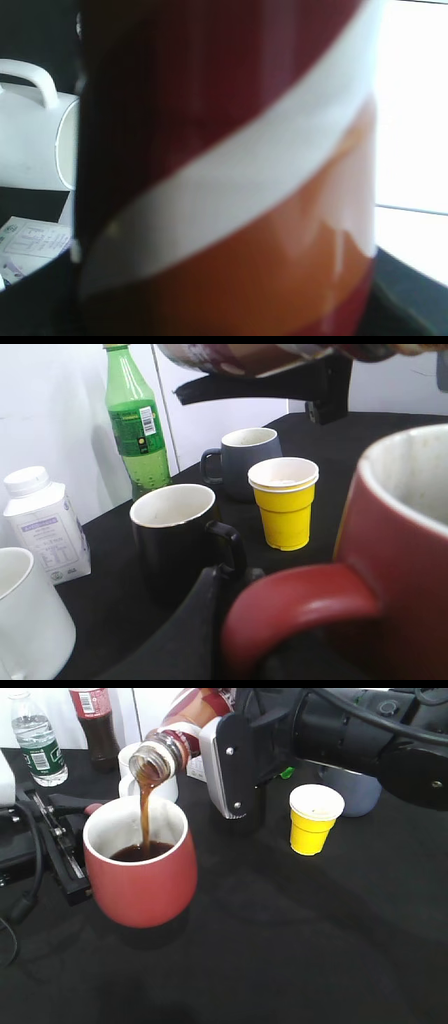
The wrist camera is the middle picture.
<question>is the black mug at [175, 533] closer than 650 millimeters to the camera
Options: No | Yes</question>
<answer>Yes</answer>
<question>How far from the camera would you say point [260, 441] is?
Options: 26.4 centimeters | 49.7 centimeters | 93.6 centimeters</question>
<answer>49.7 centimeters</answer>
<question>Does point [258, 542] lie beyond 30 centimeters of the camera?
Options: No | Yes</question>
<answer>Yes</answer>
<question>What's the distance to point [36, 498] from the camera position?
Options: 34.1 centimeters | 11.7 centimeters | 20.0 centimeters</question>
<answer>34.1 centimeters</answer>
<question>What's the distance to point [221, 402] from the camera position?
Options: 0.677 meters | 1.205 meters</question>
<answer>0.677 meters</answer>
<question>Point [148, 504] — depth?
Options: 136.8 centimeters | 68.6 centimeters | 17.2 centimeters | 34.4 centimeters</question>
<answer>34.4 centimeters</answer>
